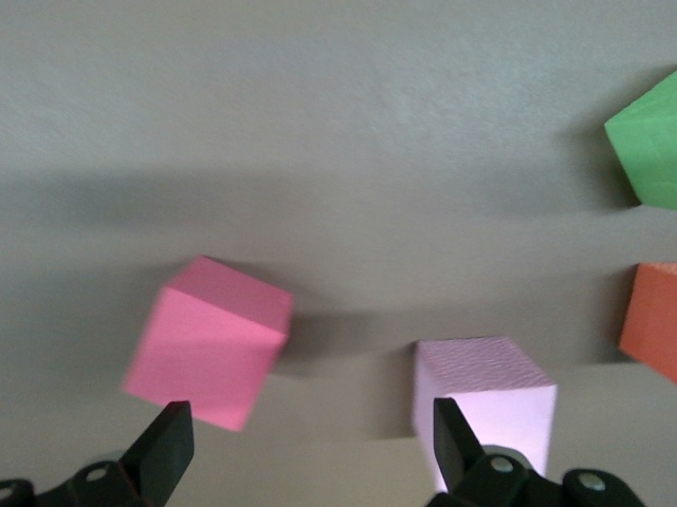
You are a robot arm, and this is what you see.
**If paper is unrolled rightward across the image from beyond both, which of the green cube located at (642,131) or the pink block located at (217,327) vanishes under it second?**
the green cube

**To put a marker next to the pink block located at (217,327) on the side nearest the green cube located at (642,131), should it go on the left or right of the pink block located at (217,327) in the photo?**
right

